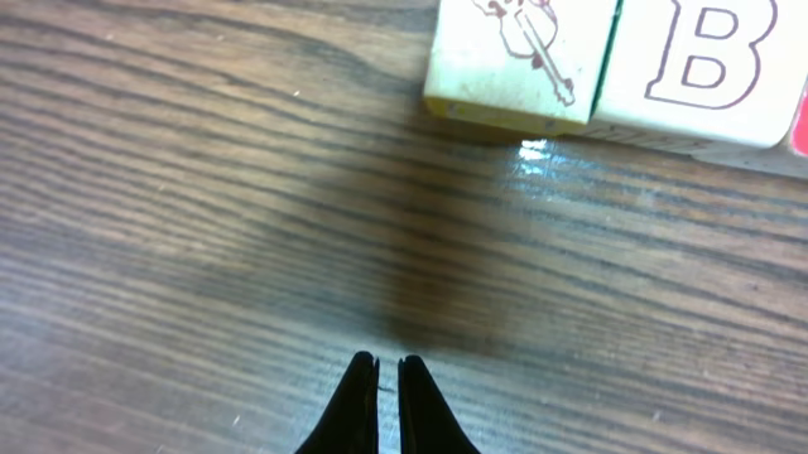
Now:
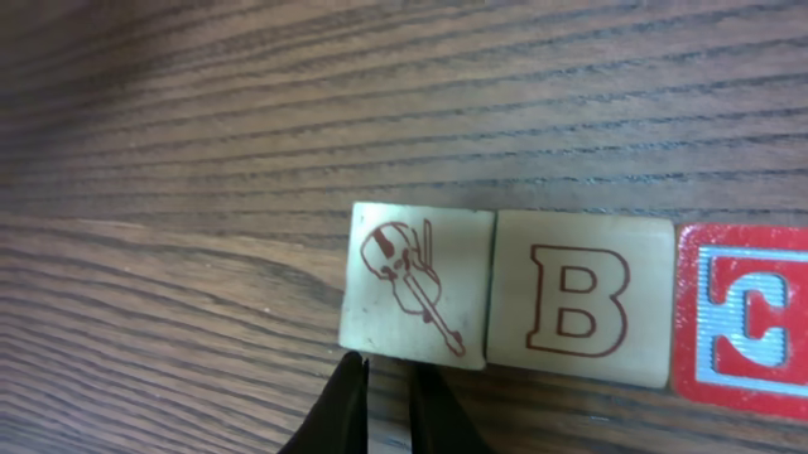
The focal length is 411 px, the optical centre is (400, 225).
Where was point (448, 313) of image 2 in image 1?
[562, 57]
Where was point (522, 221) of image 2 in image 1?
out of view
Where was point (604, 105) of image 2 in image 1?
out of view
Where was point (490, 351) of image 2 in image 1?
[601, 102]
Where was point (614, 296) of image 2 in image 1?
[753, 44]
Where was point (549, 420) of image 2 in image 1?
[598, 215]
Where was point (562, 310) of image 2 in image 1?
[692, 58]
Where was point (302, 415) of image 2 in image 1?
[335, 209]
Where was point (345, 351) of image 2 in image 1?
[389, 141]
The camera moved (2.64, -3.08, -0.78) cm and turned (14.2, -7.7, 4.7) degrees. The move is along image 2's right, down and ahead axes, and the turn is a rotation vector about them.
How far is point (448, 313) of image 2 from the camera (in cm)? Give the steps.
Same point in image 1: (562, 57)
Lens distortion: small
Without the rotation = (562, 57) rotated by (-14.2, 7.7, -4.7) degrees = (605, 146)
Shift in y = 146 - 313 = -167 px
Pixels from centre = 146 - 225 = -79 px
Depth = (focal length × move down - pixels from centre × move ahead) / shift = (411 × (-3.08) - (-79) × (-0.78)) / (-167) = (-1265.88 - 61.62) / (-167) = -1327.5 / (-167) = 7.9 cm
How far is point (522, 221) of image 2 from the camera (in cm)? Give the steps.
Same point in image 1: out of view, so can't triangulate
Depth ≈ 7.7 cm
